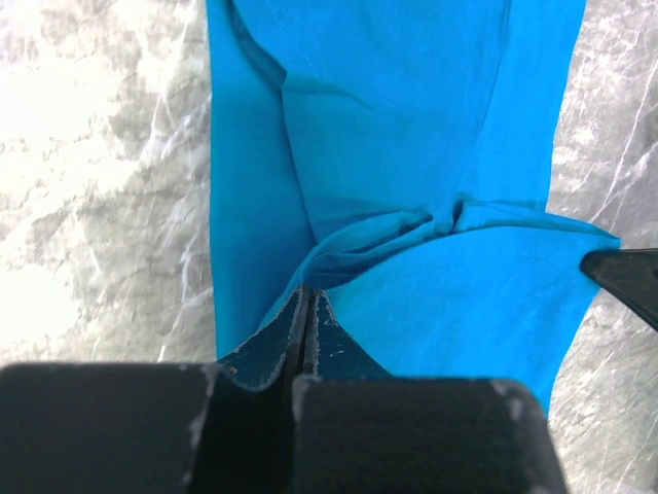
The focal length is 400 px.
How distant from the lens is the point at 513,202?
0.249 metres

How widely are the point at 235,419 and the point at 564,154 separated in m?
0.296

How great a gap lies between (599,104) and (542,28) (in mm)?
88

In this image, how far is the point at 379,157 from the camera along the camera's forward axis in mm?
200

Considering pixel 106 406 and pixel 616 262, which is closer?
pixel 106 406

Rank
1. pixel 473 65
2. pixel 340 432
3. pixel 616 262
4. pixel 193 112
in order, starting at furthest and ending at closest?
pixel 616 262
pixel 473 65
pixel 193 112
pixel 340 432

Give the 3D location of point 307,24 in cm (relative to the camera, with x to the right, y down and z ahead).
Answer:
(-0.8, -9.6, 17.0)

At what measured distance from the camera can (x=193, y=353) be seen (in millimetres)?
197

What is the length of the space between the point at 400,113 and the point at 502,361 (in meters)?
0.174

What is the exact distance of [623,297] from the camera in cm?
22.7

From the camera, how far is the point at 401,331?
22.9 centimetres

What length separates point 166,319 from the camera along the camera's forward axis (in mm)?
187

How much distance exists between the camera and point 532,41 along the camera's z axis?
223 millimetres

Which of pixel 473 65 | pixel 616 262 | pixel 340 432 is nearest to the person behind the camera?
pixel 340 432

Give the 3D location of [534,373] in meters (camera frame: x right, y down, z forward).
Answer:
(0.141, 0.084, 0.273)

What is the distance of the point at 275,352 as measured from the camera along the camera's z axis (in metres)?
0.087

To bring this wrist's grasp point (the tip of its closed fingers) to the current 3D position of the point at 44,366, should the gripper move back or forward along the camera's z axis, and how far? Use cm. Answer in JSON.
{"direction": "back", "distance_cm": 11.5}

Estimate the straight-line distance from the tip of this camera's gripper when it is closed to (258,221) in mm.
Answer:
55

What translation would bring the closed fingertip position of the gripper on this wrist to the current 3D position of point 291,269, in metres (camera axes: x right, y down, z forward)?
(-0.012, -0.008, 0.049)

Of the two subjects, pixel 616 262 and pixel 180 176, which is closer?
pixel 180 176

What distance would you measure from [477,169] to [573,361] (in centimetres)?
21.7

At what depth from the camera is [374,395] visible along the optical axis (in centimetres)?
3.2

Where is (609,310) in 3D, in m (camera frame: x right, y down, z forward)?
(0.242, 0.052, 0.342)

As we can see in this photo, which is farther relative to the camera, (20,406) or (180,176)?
(180,176)

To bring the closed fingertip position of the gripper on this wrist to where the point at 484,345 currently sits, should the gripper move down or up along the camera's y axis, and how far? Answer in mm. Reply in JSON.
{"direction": "down", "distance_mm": 44}

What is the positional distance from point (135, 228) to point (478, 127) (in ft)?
0.597
